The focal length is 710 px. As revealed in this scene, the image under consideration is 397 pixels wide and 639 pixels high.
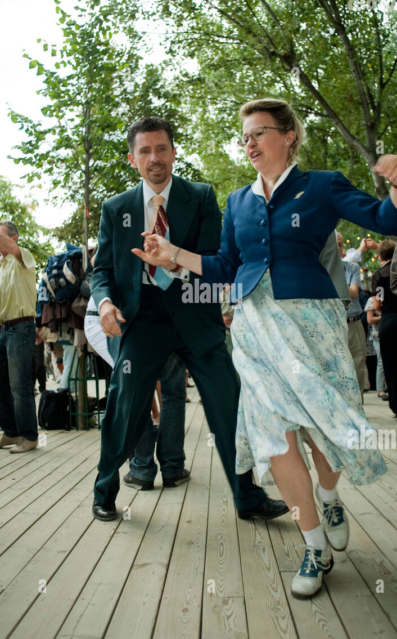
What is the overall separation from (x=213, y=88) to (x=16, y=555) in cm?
1936

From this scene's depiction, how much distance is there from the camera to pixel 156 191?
14.7 ft

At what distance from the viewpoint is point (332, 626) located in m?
2.63

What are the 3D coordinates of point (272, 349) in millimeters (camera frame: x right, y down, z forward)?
(323, 132, 3096)

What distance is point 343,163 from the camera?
30.3m

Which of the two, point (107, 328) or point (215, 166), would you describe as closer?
point (107, 328)

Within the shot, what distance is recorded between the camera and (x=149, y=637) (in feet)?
8.52

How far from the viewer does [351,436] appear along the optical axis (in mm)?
2880

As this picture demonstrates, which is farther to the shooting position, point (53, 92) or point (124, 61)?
point (124, 61)

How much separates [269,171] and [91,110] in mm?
9696

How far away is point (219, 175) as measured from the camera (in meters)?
31.6

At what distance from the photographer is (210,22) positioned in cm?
1907

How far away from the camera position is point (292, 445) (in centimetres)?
301

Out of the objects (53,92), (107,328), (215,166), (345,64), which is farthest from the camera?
(215,166)

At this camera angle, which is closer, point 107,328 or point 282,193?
point 282,193

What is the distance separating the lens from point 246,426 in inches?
128

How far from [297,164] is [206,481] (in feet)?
9.77

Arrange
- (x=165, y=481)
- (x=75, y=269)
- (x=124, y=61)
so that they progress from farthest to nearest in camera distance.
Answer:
(x=124, y=61)
(x=75, y=269)
(x=165, y=481)

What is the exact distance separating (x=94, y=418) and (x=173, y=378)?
15.4 feet

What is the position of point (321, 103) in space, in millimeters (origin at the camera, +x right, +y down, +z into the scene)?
(2824, -4940, 16220)

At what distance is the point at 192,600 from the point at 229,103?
21574mm

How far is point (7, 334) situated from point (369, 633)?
230 inches

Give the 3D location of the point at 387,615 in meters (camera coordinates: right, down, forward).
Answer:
(0.73, 1.14, 2.72)
